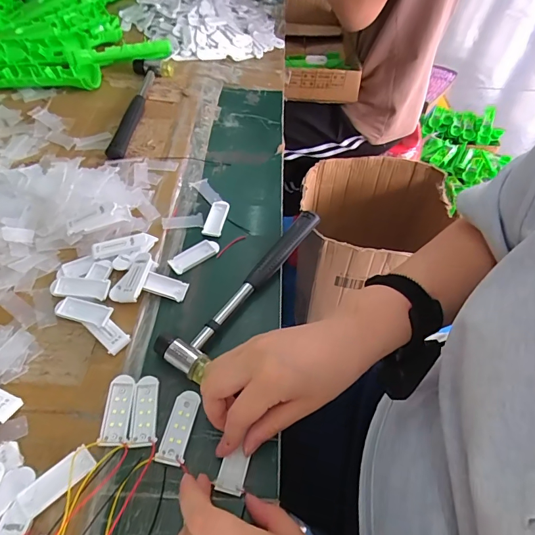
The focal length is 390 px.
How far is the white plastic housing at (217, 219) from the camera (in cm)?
46.7
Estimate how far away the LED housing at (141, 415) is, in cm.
32.3
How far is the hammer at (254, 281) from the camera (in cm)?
40.5
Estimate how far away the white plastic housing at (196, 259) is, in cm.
42.9
